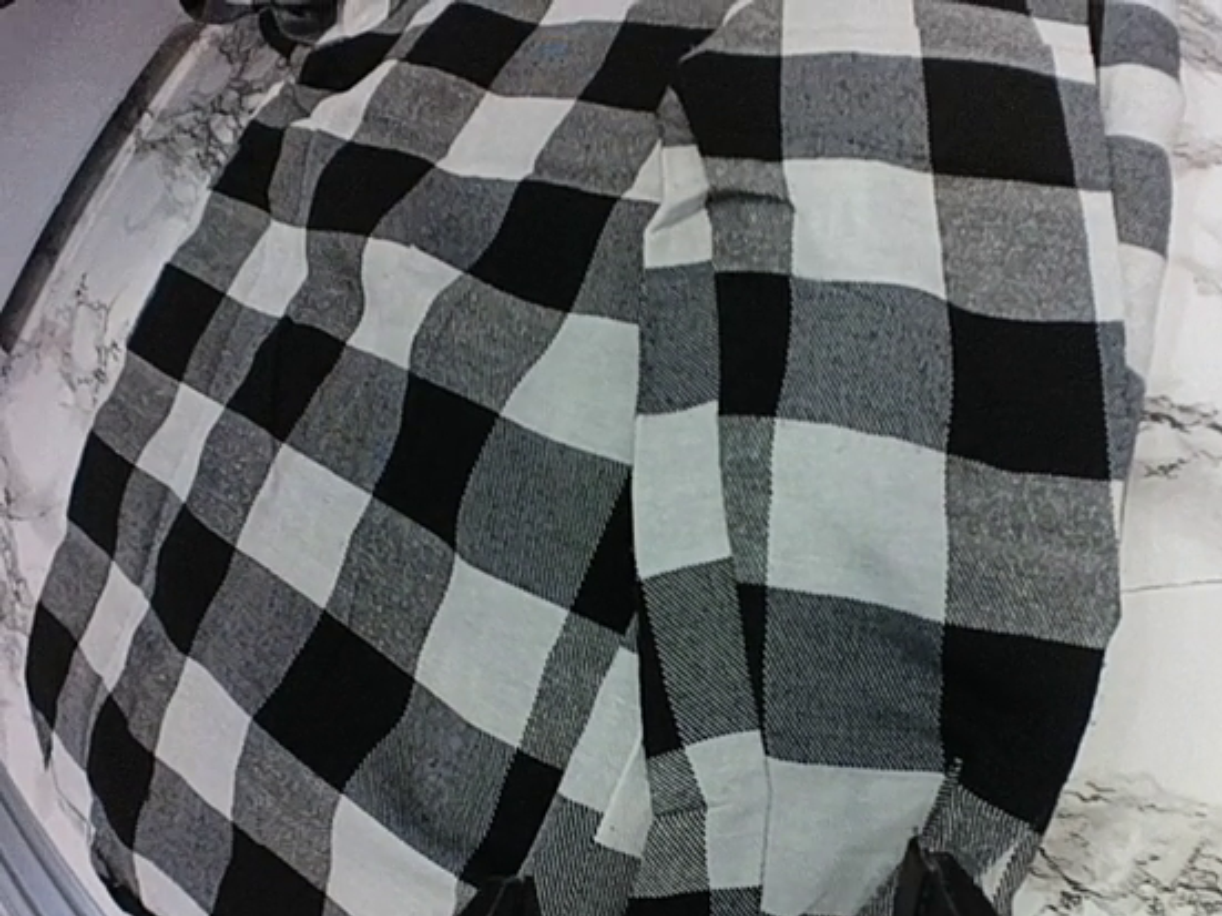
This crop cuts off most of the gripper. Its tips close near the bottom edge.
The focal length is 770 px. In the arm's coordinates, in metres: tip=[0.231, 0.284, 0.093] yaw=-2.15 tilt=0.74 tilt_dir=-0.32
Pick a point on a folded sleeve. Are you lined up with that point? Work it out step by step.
Folded sleeve: at (888, 444)
Where the gripper would land if it went straight down: (767, 837)
Gap right in the image ≈ 0.030 m
Gap up in the image ≈ 0.085 m
Image right, in the arm's axes = (cos(yaw), sin(yaw)) = (cos(-2.15), sin(-2.15)) = (-0.547, -0.837)
Image up, in the arm's axes = (-sin(yaw), cos(yaw)) = (0.837, -0.547)
Move = gap right × image right + gap up × image up = 0.030 × (-0.547, -0.837) + 0.085 × (0.837, -0.547) = (0.055, -0.072) m
New position = tip + move = (0.231, 0.284) + (0.055, -0.072) = (0.286, 0.212) m
Length of the move = √(0.055² + (-0.072)²) = 0.091 m
Lined up (within 0.02 m)? 0.091 ≥ 0.02, so no
